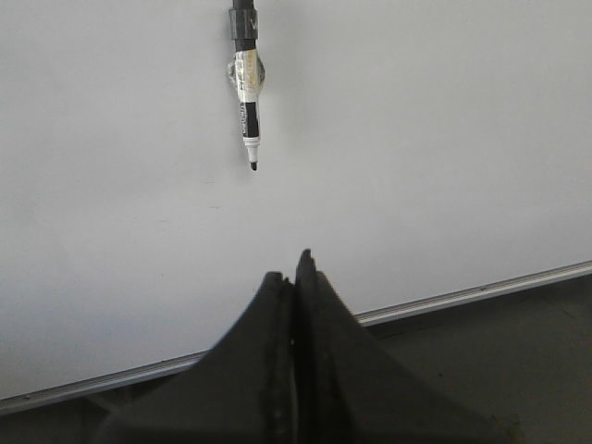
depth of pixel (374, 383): 0.069 m
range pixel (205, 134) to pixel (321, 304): 0.309 m
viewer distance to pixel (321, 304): 0.098 m
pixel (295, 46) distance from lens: 0.370 m
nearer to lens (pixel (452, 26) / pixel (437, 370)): pixel (452, 26)
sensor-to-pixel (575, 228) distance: 0.490 m
